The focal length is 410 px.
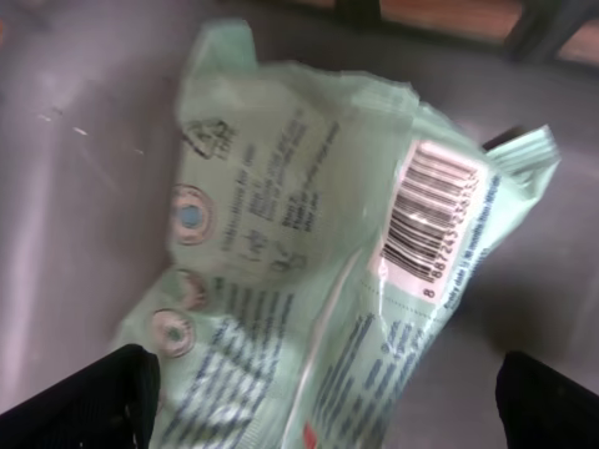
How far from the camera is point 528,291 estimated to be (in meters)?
0.10

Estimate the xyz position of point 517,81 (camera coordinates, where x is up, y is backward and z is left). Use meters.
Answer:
(0.035, -0.096, -0.054)

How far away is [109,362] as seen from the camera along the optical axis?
84 mm

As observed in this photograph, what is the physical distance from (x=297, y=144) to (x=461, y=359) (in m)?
0.07

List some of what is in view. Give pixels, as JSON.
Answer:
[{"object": "pale green packet", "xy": [298, 251]}]

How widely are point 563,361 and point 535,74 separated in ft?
0.24

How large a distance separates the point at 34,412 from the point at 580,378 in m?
0.12

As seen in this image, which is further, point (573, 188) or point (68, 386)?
point (573, 188)

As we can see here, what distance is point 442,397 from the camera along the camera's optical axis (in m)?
0.11

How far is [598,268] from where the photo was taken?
9.5 cm

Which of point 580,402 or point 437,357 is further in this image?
point 437,357

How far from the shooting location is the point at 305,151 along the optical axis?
0.324ft

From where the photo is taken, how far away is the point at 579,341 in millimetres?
98

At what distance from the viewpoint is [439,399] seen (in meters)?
0.11

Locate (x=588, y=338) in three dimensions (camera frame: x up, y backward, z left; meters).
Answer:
(-0.029, -0.098, -0.073)

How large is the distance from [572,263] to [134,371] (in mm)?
107

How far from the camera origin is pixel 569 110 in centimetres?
9.3
